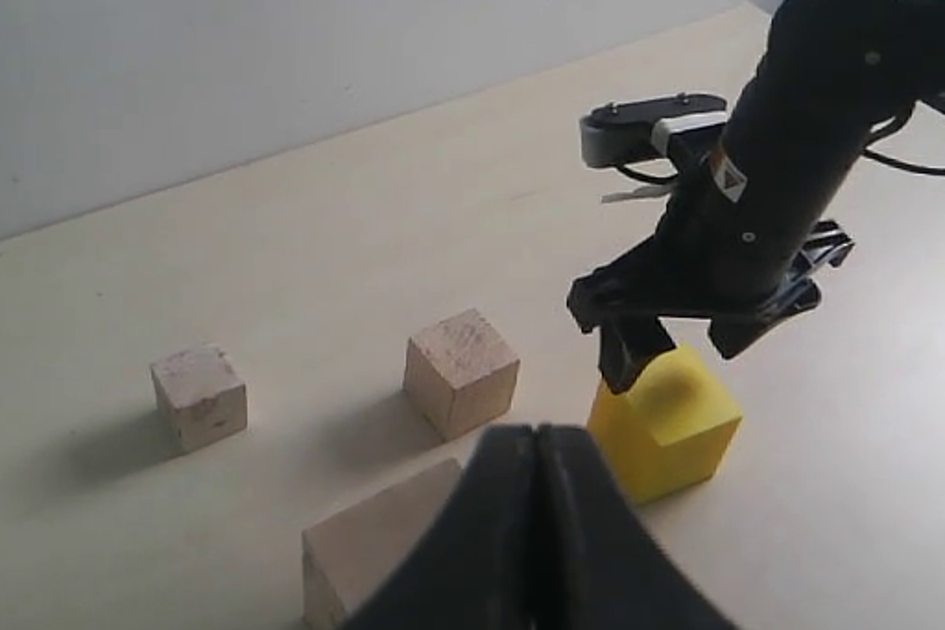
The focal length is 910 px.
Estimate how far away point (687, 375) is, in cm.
54.1
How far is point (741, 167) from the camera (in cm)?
40.6
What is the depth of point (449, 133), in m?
0.794
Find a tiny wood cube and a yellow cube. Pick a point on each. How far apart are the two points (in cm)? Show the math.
Tiny wood cube: pixel (460, 366), depth ≈ 53.3 cm
Yellow cube: pixel (661, 435), depth ≈ 50.6 cm
Difference across the image ≈ 11.9 cm
Depth difference = 53.3 - 50.6 = 2.7 cm
Distance = √(difference across the image² + depth difference²) = √(11.9² + 2.7²) = 12.2 cm
